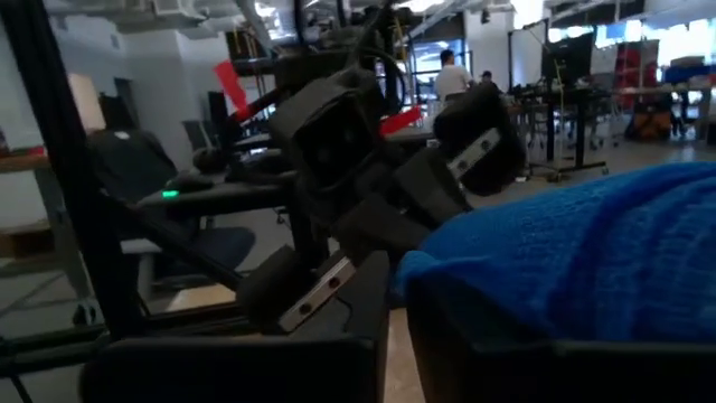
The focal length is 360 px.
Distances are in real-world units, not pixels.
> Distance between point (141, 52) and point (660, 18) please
They're about 6.66 m apart.
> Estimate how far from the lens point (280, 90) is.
Somewhere near 0.26 m.
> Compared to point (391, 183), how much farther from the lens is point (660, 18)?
About 4.31 m.
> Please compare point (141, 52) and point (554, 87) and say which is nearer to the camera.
Point (554, 87), it seems.
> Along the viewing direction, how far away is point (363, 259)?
That's 0.18 m.
